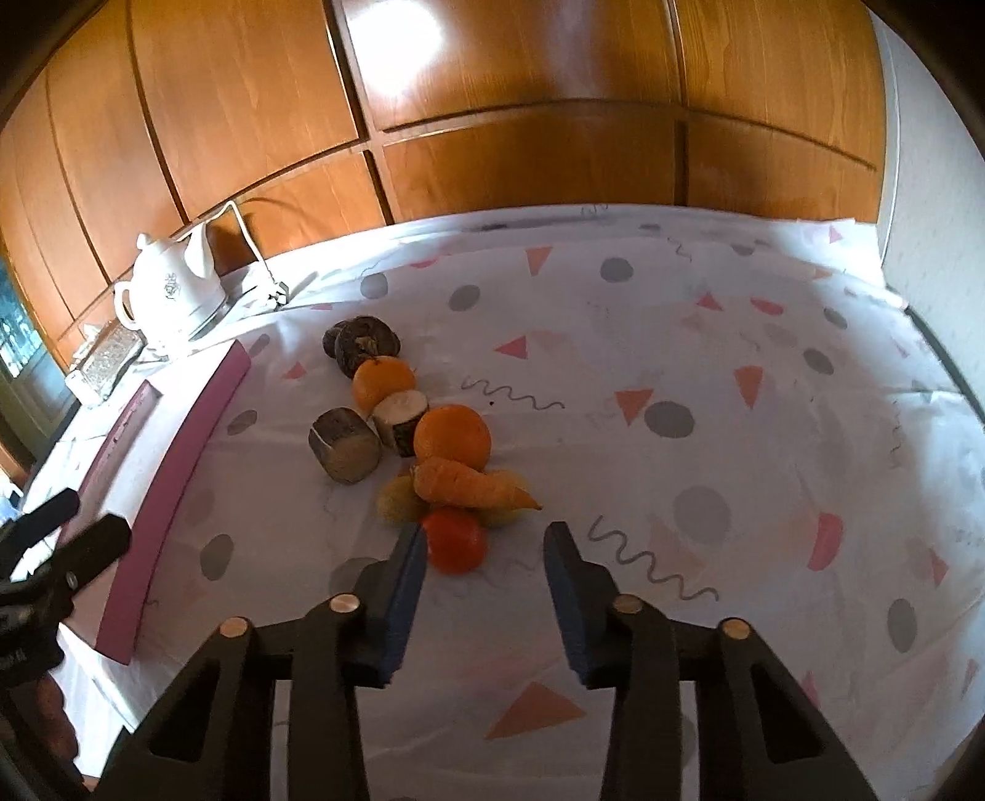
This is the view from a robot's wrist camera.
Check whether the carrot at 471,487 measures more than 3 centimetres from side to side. nope
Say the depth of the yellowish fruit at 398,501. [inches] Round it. about 7 inches
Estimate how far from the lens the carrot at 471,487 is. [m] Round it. about 0.15 metres
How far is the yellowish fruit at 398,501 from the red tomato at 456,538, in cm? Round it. about 4 centimetres
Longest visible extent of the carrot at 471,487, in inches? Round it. about 2 inches
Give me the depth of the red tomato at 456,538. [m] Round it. about 0.15 metres
